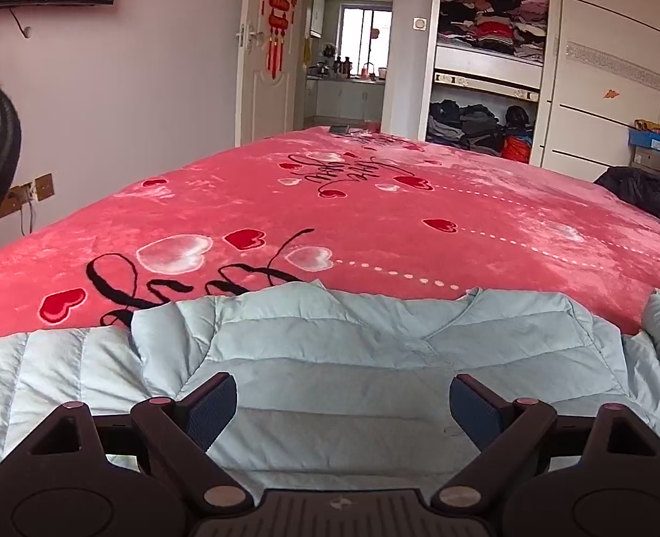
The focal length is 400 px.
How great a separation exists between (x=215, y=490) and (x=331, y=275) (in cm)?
36.0

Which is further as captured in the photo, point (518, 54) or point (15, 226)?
point (518, 54)

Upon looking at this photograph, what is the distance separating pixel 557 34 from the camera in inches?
71.51

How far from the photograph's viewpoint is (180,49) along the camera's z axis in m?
1.756

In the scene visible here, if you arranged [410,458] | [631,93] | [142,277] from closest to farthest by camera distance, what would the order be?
[410,458] → [142,277] → [631,93]

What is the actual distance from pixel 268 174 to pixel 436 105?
2014mm

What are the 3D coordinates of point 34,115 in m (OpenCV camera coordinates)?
(-1.072, -0.558, 1.085)

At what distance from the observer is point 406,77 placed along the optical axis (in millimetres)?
2515

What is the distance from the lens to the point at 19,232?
1145 millimetres

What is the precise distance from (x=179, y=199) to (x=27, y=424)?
0.463 meters

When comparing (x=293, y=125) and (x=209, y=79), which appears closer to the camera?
(x=209, y=79)

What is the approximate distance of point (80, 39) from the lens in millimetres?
1157

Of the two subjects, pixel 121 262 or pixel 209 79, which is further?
pixel 209 79

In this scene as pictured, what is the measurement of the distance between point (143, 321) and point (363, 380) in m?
0.160

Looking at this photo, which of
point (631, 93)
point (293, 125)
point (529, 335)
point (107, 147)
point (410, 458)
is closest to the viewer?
point (410, 458)

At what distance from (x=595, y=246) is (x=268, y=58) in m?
2.486

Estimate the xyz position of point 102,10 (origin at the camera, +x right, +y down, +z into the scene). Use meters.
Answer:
(-0.937, -1.061, 1.197)

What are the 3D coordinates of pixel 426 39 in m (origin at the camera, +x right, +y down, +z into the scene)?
(0.565, -1.376, 2.089)

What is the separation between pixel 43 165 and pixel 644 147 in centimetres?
294.5

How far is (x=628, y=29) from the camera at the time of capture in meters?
1.615

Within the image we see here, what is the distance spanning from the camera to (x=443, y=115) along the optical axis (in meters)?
2.373

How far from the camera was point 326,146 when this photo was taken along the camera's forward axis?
3.583 ft

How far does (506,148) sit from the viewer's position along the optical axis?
7.455 feet
